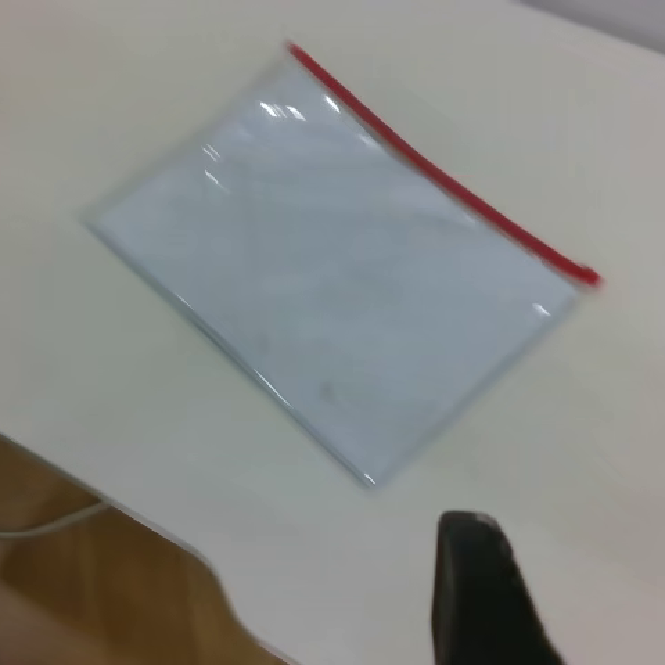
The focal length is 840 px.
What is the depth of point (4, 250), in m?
0.639
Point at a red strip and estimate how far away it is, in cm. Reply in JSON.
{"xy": [539, 248], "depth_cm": 62.7}
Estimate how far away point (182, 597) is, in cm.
126.8
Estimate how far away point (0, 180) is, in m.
0.671
